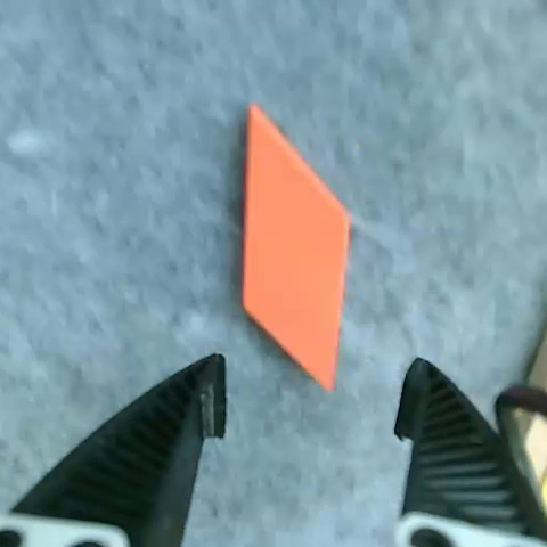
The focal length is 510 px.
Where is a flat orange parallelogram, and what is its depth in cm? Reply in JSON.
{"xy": [294, 245], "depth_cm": 12.5}
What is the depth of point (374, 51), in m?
0.116
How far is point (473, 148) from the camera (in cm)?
12.6
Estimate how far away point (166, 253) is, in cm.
13.5
